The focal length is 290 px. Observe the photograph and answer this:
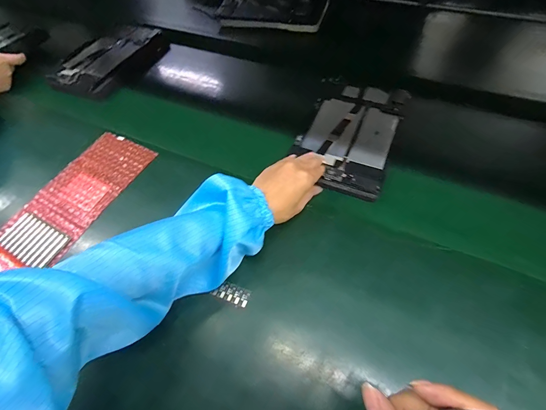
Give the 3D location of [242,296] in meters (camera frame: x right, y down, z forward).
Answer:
(-0.038, 0.114, 0.366)

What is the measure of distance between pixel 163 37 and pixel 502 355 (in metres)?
0.834

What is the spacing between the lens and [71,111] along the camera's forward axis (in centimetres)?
58.5

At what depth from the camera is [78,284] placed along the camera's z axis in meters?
0.243

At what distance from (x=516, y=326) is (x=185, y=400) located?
0.378 m

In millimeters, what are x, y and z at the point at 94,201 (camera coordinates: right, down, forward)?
(-274, -5, 454)

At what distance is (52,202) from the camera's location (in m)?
0.460

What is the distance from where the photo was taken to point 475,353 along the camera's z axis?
310 millimetres

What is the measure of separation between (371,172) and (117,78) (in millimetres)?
549

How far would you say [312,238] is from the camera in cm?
40.0

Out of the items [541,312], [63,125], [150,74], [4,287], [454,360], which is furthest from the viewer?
[150,74]

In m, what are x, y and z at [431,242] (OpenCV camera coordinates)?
(0.202, 0.048, 0.375)

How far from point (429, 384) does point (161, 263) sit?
0.785 ft

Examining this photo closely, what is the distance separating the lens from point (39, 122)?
577mm

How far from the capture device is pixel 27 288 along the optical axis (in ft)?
0.750

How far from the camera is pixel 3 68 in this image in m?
0.608

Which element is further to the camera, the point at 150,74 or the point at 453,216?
the point at 150,74

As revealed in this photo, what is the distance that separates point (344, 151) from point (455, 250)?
205 millimetres

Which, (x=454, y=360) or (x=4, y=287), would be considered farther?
(x=454, y=360)

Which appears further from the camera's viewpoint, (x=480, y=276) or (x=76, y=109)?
(x=76, y=109)

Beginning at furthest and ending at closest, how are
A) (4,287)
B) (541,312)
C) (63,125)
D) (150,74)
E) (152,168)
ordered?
(150,74) → (63,125) → (152,168) → (541,312) → (4,287)

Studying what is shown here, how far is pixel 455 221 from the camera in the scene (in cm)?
38.5

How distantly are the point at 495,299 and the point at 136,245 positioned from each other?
0.404 m
